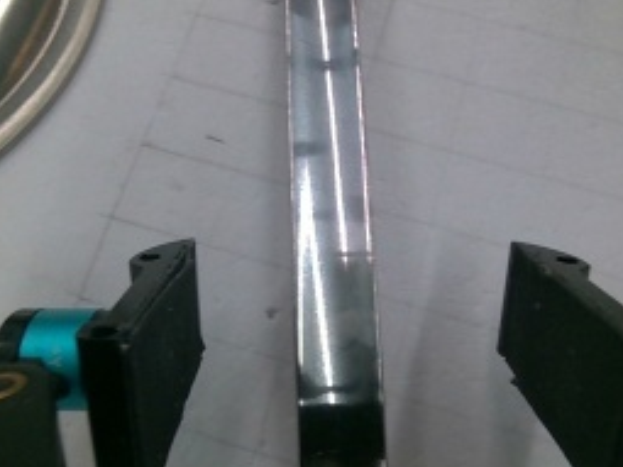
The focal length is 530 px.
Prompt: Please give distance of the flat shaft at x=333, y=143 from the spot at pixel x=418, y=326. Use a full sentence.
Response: The flat shaft at x=333, y=143 and the spot at pixel x=418, y=326 sit about 45 mm from each other.

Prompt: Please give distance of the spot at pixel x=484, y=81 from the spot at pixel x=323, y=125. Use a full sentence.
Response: The spot at pixel x=484, y=81 and the spot at pixel x=323, y=125 sit about 46 mm from each other.

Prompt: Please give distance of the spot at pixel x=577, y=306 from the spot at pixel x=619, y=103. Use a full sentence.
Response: The spot at pixel x=577, y=306 and the spot at pixel x=619, y=103 sit about 83 mm from each other.

